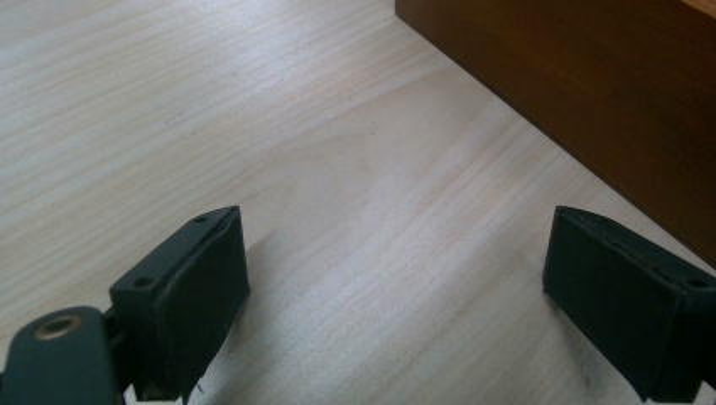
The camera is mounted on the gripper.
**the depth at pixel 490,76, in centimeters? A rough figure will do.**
It's roughly 14 cm from the lens.

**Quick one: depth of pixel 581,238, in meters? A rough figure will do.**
It's about 0.08 m away.

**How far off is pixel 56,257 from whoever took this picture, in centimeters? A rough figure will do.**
Looks like 11 cm.

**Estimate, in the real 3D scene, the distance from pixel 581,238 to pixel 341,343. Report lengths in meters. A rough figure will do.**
Around 0.06 m.

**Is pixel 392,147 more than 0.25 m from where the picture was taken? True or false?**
False

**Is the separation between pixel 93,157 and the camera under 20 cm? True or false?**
True

